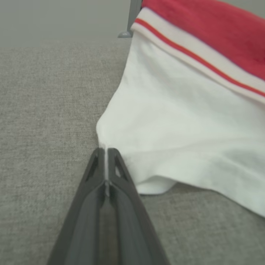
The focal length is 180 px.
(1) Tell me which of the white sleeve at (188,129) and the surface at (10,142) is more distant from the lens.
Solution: The white sleeve at (188,129)
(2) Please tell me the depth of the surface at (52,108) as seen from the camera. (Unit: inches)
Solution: 4.6 inches
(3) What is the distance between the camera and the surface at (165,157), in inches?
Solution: 3.7 inches
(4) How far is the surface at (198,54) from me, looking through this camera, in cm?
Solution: 12.8 centimetres
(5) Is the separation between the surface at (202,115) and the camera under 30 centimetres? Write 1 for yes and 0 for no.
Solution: 1
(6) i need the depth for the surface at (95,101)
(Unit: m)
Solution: 0.127 metres
